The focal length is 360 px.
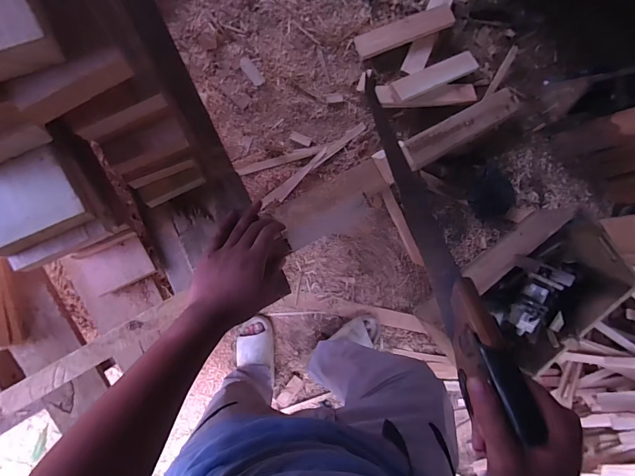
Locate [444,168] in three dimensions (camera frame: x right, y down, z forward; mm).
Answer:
(494, -270, 1381)

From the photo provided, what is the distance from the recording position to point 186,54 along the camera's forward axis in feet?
4.043

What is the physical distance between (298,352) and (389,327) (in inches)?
13.59

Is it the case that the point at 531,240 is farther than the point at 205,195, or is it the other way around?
the point at 531,240

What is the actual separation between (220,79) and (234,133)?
19.0 cm

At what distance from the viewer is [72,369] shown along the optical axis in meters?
0.460

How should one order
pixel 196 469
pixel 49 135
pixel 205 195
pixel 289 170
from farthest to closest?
pixel 289 170 > pixel 205 195 > pixel 196 469 > pixel 49 135

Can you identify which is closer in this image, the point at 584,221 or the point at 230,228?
the point at 230,228

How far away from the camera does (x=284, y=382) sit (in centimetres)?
129.2

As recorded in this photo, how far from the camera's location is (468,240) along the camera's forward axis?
4.587 feet

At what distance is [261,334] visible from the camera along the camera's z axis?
49.53 inches

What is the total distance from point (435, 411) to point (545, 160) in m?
1.268

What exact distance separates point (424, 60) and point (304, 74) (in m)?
0.470

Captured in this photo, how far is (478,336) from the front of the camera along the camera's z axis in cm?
32.7

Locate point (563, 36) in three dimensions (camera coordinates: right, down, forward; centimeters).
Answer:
(106.3, -86.6, 152.3)

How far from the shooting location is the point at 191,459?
1.553 feet

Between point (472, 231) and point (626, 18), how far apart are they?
1101mm

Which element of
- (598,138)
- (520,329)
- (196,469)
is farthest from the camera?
(598,138)

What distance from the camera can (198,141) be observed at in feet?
1.797

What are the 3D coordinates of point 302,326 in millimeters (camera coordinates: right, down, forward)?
(-52, 321, 1298)

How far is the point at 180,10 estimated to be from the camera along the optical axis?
1.221 meters

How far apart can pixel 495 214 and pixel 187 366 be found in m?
1.357

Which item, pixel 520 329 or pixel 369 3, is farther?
pixel 369 3
